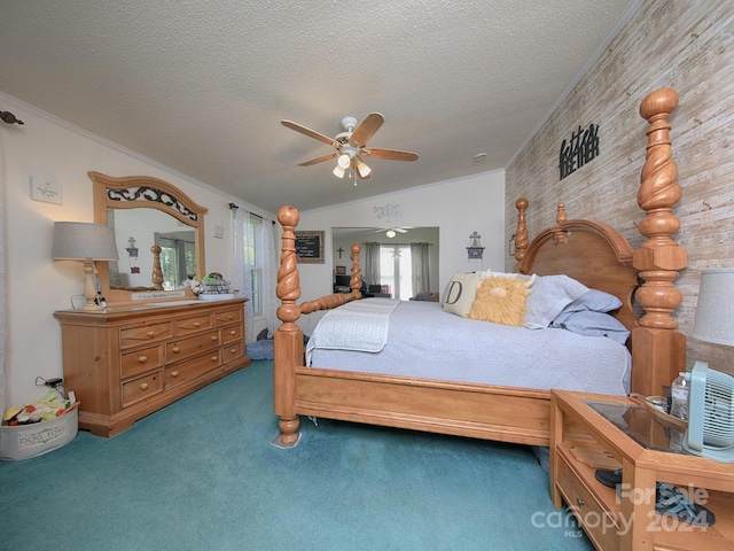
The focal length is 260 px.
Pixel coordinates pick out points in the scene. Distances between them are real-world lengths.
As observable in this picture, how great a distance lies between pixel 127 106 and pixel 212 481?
90.3 inches

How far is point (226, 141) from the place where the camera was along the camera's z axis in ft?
7.06

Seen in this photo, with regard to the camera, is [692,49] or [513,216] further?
[513,216]

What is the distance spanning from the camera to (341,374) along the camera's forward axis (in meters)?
1.48

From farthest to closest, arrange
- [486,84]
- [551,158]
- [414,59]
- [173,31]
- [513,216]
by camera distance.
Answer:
[513,216] → [551,158] → [486,84] → [414,59] → [173,31]

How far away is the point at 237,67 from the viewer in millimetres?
1441

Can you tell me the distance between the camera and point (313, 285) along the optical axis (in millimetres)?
4492

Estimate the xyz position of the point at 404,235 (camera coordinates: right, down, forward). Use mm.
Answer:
(1078, -1144, 7449)

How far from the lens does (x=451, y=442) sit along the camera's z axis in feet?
5.23

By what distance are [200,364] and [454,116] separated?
3.15 m

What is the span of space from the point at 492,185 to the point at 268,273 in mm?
3580

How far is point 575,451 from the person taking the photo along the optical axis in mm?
1079

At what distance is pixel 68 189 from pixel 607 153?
3.64 m

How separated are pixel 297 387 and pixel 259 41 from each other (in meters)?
1.89

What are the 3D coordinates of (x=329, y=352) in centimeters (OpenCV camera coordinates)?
(-22, 46, 153)

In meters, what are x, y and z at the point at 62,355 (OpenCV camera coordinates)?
(-2.12, 0.56, 1.80)

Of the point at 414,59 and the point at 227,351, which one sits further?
the point at 227,351

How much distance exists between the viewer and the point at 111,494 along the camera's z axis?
1229 millimetres

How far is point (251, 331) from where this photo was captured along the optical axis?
364 centimetres

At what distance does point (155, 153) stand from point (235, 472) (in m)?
2.59

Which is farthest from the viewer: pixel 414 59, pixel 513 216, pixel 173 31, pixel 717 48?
pixel 513 216

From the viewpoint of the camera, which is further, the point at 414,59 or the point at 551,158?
the point at 551,158

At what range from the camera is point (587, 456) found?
1048 millimetres
